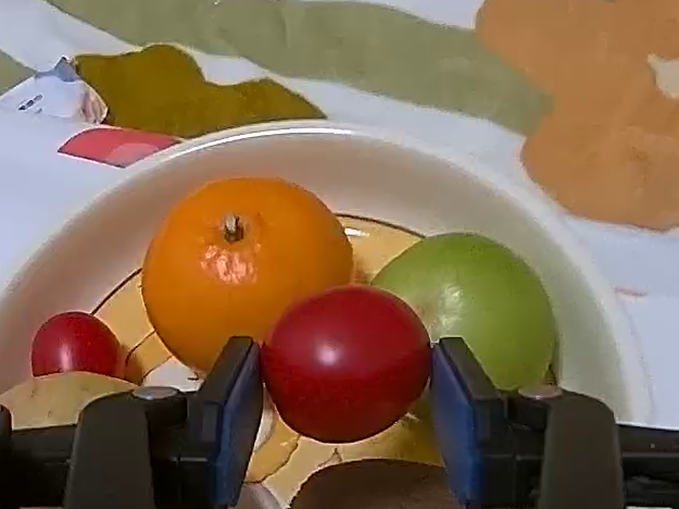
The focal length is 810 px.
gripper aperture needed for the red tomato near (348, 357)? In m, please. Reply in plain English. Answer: Something like 0.030 meters.
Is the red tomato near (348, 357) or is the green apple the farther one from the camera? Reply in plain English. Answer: The green apple, it's more distant.
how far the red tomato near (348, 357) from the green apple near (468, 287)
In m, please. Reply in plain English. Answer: 0.073 meters or so.
